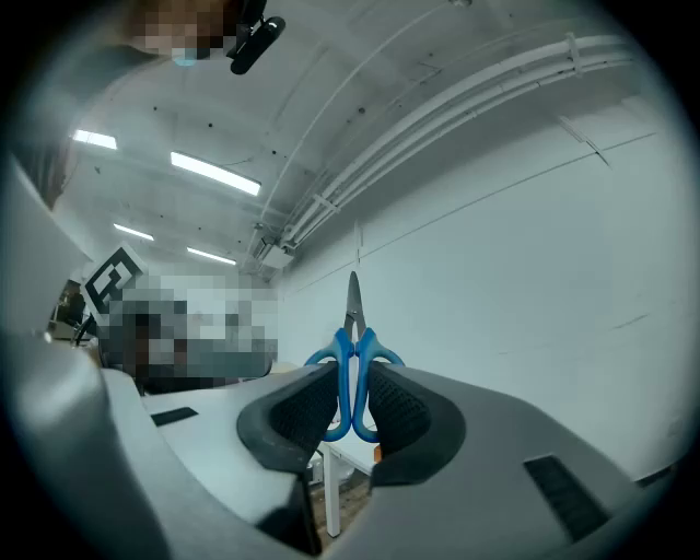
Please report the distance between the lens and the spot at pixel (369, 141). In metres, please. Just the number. 1.828
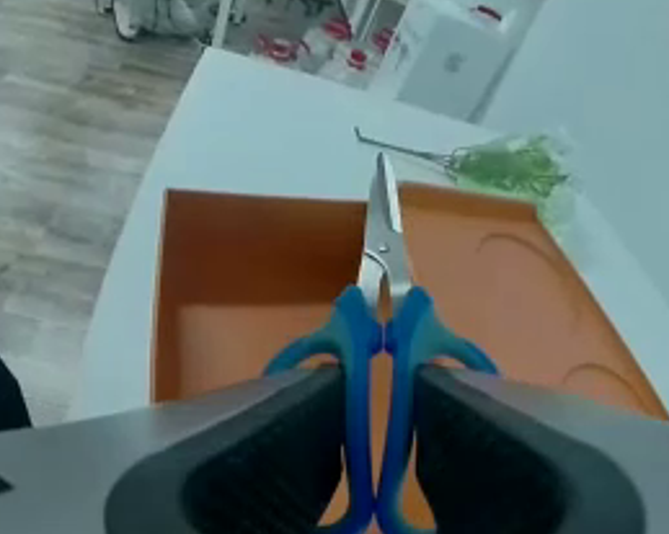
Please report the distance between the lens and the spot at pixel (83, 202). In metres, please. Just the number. 1.096
